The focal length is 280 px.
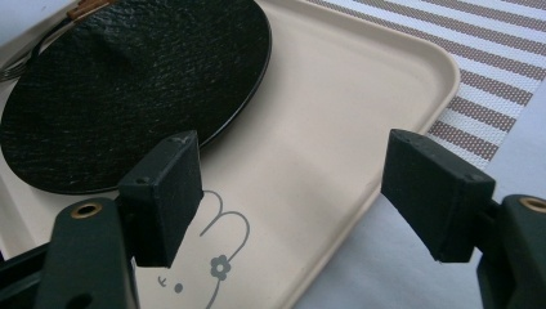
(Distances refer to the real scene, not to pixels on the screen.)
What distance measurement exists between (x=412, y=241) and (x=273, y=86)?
0.131 meters

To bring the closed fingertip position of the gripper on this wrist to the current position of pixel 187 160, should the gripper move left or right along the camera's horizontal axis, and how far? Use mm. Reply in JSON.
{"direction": "left", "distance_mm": 37}

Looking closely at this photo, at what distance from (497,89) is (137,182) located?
0.203 meters

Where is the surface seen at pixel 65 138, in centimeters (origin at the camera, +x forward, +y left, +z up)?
(19.8, 14.8, 1.1)

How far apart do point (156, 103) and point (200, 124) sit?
0.050 m

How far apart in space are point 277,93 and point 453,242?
14.6cm

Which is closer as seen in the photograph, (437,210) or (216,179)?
(437,210)

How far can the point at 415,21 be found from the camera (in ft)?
0.699

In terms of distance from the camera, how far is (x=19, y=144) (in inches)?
7.66

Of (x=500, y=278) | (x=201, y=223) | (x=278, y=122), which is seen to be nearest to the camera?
(x=500, y=278)

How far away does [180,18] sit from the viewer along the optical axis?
0.245 meters

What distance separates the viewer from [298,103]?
7.44 inches

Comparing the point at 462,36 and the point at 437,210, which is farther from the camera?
the point at 462,36

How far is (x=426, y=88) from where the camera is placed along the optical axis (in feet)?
0.575

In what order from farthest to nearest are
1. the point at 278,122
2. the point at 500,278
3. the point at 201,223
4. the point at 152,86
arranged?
the point at 152,86 → the point at 278,122 → the point at 201,223 → the point at 500,278

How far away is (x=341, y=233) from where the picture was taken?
0.131m

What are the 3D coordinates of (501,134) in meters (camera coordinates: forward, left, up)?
(0.154, -0.127, 0.011)

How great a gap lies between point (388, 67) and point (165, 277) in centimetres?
18.8

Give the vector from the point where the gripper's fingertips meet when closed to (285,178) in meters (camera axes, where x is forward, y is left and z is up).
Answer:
(0.050, 0.002, -0.007)

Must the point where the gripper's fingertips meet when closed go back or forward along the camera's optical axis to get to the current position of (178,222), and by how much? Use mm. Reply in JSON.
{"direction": "back", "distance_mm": 29}

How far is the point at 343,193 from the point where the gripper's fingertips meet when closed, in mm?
50

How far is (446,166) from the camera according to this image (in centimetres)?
7.6

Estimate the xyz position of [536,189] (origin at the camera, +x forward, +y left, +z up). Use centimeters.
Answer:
(13.5, -12.8, -1.7)

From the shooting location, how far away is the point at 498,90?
169 mm

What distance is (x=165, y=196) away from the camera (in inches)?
2.95

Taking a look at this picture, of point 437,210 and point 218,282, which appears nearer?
point 437,210

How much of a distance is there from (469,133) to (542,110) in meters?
0.042
